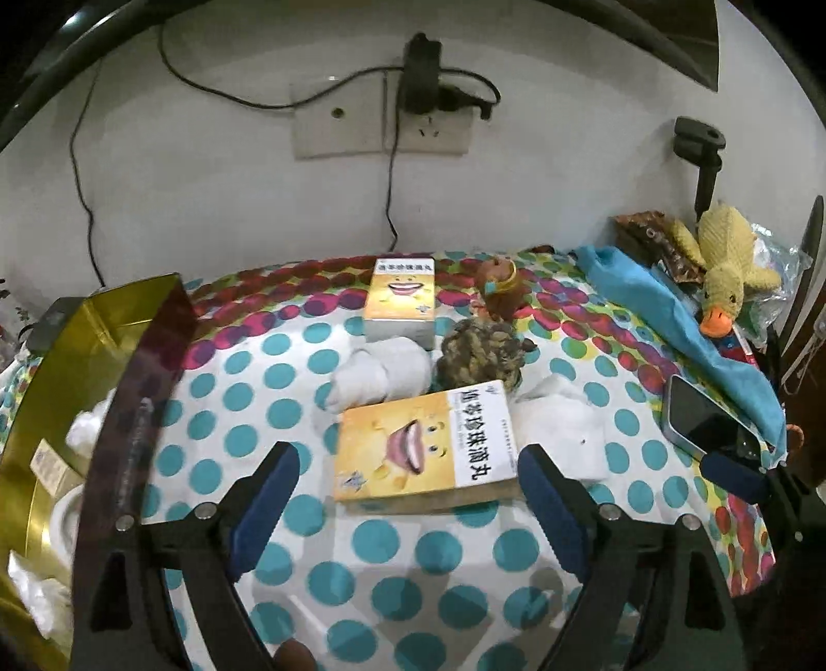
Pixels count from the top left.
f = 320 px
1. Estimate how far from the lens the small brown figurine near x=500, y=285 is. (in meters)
Approximately 0.210m
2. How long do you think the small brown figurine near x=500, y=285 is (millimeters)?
Approximately 47mm
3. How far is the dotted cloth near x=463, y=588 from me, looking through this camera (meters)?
Approximately 0.125m
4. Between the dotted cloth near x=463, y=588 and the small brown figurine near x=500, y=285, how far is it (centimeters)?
Approximately 18.9cm
